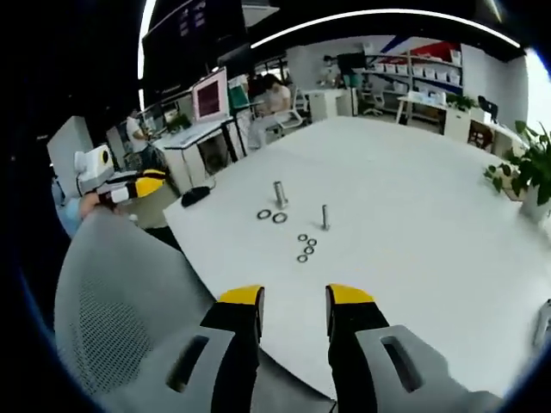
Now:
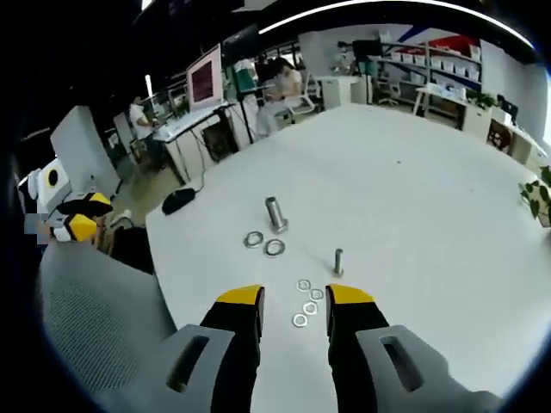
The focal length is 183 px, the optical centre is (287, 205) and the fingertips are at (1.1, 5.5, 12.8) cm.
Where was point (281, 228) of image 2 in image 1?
[283, 205]
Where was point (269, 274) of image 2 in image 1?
[275, 236]
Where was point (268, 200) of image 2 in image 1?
[275, 183]
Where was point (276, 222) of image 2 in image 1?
[281, 200]
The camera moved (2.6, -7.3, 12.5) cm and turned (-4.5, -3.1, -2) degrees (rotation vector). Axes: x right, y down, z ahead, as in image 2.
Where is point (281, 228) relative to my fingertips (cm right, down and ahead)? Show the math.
In image 1: (283, 205)
Lens distortion: small
Without the rotation = (283, 205) rotated by (4.5, 3.1, 2) degrees = (293, 191)
Parallax in y = 191 - 228 = -37 px
Pixels from centre = 191 - 205 = -14 px
Depth = (focal length * move down - pixels from centre * move ahead) / parallax = (183 * (-7.3) - (-14) * 12.5) / (-37) = (-1335.9 - (-175)) / (-37) = -1160.9 / (-37) = 31.4 cm
Right of the camera: about -1.2 cm
Down from the camera: about 4.0 cm
From the fingertips = (right, down, depth) - fingertips = (-1.2, 4.0, 31.4) - (1.1, 5.5, 12.8) = (-2.3, -1.5, 18.6) cm
Between the fingers? no
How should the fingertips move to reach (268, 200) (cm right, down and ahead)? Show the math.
In image 1: (275, 183)
Lens distortion: small
Without the rotation = (275, 183) rotated by (4.5, 3.1, 2) degrees = (286, 168)
Parallax in y = 168 - 200 = -32 px
Pixels from centre = 168 - 205 = -37 px
Depth = (focal length * move down - pixels from centre * move ahead) / parallax = (183 * (-7.3) - (-37) * 12.5) / (-32) = (-1335.9 - (-462.5)) / (-32) = -873.4 / (-32) = 27.3 cm
Right of the camera: about -3.0 cm
Down from the camera: about -0.8 cm
From the fingertips = (right, down, depth) - fingertips = (-3.0, -0.8, 27.3) - (1.1, 5.5, 12.8) = (-4.1, -6.3, 14.5) cm
Between the fingers? no
